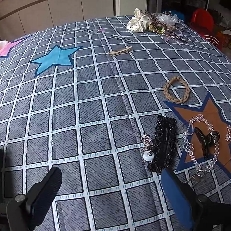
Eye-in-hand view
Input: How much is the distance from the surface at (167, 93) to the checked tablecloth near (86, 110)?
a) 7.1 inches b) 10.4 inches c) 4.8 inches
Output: c
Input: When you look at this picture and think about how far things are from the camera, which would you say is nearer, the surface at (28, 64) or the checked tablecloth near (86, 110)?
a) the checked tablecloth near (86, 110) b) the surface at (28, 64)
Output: a
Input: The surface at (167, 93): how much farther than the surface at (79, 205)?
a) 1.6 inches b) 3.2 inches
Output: b
